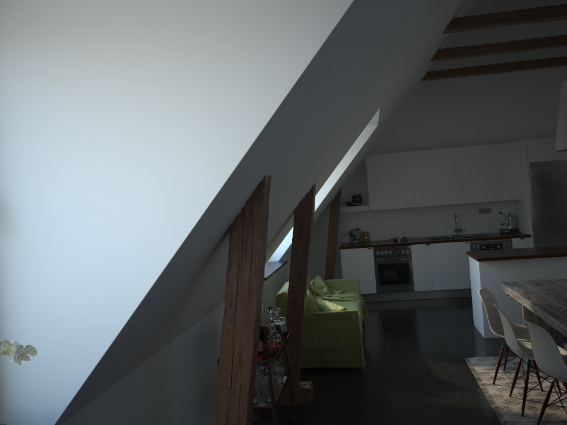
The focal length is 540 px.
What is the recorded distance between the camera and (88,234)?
196 cm

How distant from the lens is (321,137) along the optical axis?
3166 mm

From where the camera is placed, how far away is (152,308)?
216cm

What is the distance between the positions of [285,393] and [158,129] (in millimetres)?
3262

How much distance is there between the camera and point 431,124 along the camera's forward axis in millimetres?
8993

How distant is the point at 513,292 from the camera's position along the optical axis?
15.4 feet

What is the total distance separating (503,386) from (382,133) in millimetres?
5259

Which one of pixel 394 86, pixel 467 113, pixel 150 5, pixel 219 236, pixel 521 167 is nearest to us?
pixel 150 5

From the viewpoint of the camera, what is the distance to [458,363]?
529 centimetres

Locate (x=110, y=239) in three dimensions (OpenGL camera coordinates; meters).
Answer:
(-0.62, -0.10, -1.95)

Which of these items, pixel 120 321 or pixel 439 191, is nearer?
pixel 120 321

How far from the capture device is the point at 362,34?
7.37 feet

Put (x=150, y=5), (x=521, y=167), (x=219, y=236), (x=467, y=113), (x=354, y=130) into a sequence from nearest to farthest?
(x=150, y=5)
(x=219, y=236)
(x=354, y=130)
(x=521, y=167)
(x=467, y=113)

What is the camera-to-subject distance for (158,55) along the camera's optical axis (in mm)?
1892

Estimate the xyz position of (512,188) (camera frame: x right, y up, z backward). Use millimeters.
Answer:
(3604, 382, -8392)

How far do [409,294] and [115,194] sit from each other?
7169mm

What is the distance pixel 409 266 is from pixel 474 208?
5.31ft

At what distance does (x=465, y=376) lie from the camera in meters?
4.91

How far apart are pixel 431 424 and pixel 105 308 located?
9.61ft

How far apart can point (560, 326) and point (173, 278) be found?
8.86 ft

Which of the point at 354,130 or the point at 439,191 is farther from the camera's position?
the point at 439,191

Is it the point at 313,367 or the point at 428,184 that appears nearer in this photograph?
the point at 313,367

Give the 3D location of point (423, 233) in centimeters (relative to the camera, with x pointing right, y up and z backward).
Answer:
(237, -36, -908)
